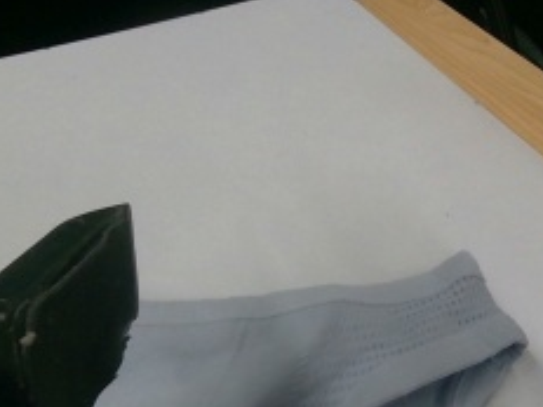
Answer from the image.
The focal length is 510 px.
Note to self: check how much farther pixel column 168, row 24 is from the camera than pixel column 238, row 97. Measure in cm.
Answer:
7.2 cm
depth from camera for pixel column 81, row 163
Measure in cm.
Answer:
31.2 cm
What is the depth value of pixel column 311, row 52 in cm?
Answer:
39.4 cm
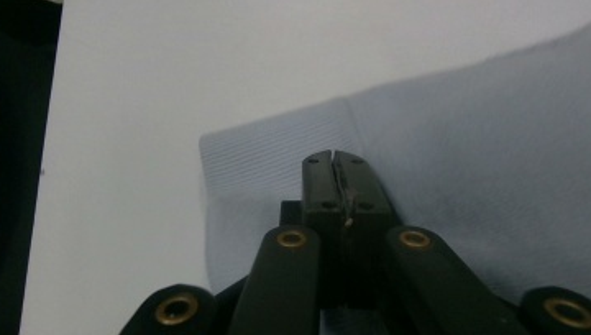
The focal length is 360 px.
Note to self: check how much farther pixel column 294, row 89 is from the camera than pixel column 524, row 73. Measure in cm.
Answer:
2.9 cm
depth from camera for pixel column 119, row 5
Measure in cm.
Answer:
20.2 cm
What is the depth value of pixel column 486, row 266 in cm?
Answer:
9.1 cm
